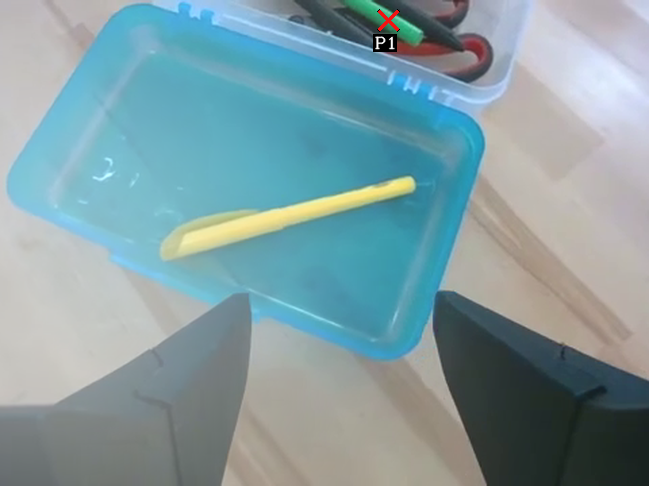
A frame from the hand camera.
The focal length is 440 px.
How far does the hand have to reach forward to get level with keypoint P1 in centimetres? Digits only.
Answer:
19.4
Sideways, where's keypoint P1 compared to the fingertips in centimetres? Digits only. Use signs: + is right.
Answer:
+3.4
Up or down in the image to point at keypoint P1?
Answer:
up
